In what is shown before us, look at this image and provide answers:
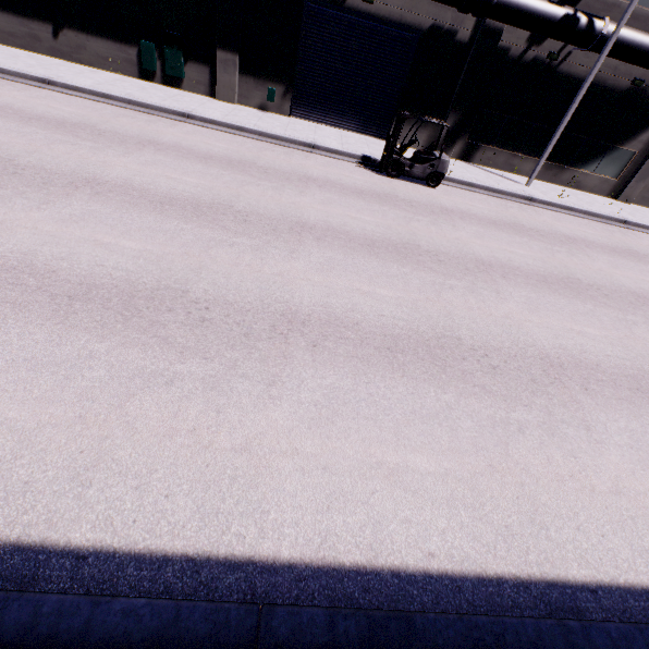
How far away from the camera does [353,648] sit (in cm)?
286

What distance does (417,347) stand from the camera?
6.12 meters

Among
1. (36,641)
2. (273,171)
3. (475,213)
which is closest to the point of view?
(36,641)

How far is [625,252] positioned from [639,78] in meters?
9.46

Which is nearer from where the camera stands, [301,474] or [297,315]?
[301,474]

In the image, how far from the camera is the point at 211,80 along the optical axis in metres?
16.1

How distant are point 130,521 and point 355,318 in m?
4.37

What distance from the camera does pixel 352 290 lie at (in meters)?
7.06

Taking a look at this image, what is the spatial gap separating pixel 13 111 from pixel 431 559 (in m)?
15.2

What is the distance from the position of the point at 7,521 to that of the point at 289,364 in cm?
328

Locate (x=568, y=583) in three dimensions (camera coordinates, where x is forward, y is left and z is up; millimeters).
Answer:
(3678, -2588, -2733)

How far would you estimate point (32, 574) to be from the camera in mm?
2840

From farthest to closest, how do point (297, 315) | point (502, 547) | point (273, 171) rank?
1. point (273, 171)
2. point (297, 315)
3. point (502, 547)

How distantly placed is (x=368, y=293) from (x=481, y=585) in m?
4.91

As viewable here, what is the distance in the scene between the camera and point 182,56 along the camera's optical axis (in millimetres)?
15438

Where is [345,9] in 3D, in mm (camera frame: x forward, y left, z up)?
(14493, -896, 13168)

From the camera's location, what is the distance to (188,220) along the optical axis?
25.5 ft

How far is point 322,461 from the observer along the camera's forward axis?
412 cm

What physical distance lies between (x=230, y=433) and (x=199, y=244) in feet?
14.5

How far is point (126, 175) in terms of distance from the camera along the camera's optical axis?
8.79 m

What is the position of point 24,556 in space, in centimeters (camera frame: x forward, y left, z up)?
(291, 248, -192)

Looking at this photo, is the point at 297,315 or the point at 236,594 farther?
the point at 297,315
